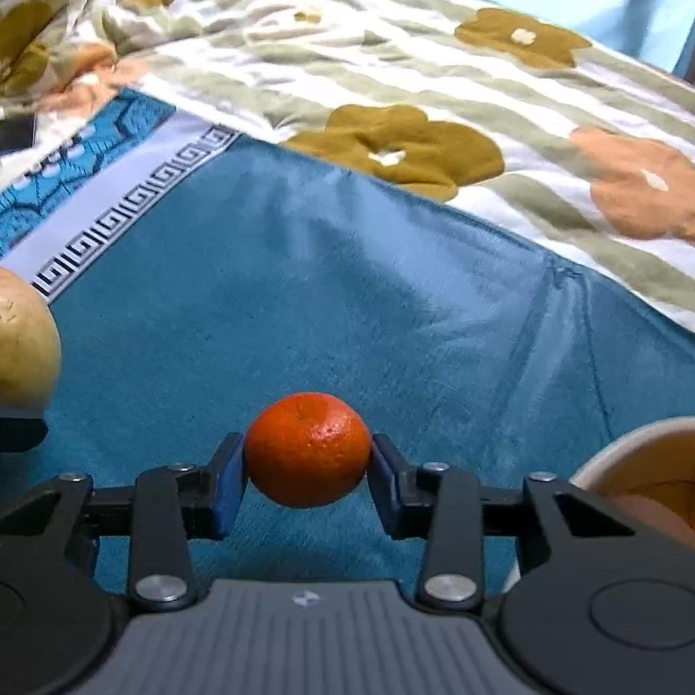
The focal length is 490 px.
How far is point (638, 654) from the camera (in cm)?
3.7
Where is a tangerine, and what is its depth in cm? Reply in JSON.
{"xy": [305, 445], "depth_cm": 12.4}
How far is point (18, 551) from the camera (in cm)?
5.9
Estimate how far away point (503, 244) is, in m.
0.260
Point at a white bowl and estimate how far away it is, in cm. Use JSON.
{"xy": [672, 451], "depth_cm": 15.9}
